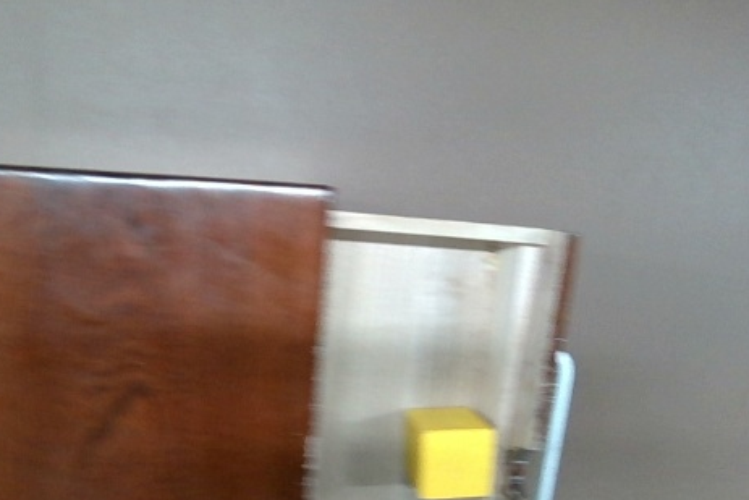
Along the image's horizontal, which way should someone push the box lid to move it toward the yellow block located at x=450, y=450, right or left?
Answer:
right
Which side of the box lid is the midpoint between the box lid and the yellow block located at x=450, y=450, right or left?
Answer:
right
